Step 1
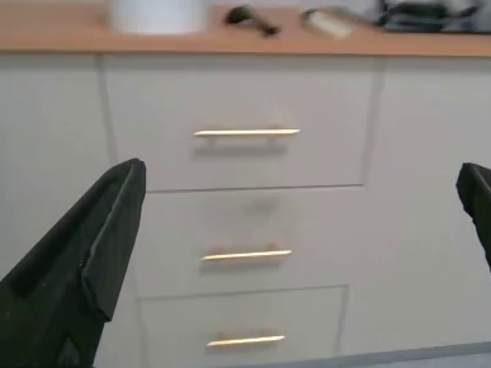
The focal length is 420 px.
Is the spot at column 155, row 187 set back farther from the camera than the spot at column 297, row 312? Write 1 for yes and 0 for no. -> 0
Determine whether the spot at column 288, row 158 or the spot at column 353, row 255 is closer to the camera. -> The spot at column 288, row 158.
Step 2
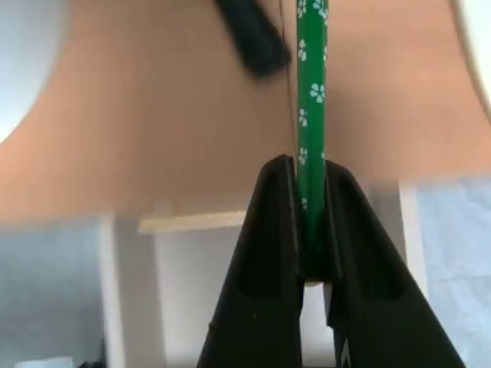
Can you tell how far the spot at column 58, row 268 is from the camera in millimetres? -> Approx. 1017 mm.
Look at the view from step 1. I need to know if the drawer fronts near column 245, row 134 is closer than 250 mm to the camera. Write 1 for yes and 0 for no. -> 0
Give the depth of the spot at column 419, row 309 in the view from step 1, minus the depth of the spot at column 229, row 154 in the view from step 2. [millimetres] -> 626 mm.
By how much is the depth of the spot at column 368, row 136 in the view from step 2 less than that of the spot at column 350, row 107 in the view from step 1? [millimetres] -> 411 mm.
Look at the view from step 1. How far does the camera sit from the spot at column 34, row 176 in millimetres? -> Approx. 623 mm.
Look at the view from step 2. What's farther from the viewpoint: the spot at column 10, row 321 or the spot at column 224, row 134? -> The spot at column 10, row 321.
